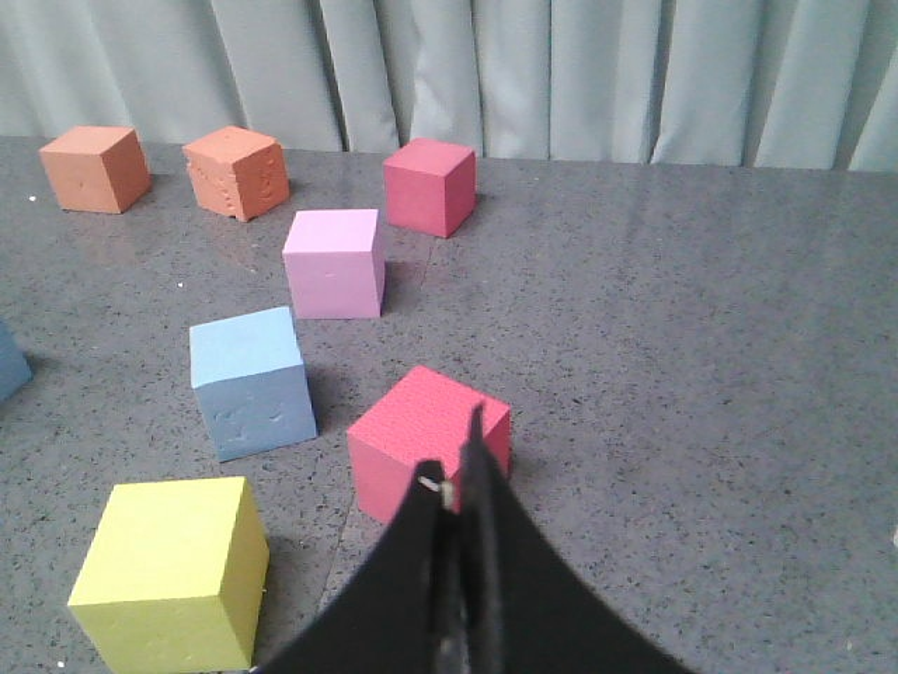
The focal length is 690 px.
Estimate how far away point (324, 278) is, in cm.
49.5
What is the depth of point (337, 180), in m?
0.701
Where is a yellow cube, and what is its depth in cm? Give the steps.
Pixel: (166, 593)
Opposite edges: (76, 582), (264, 571)
Size in the image = √((264 - 76)² + (582 - 571)²) = 188 px
Real size ≈ 8.2 cm
Depth = focal length × real size / size in the image = 690 × 8.2 / 188 = 30.1 cm
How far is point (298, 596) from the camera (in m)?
0.341
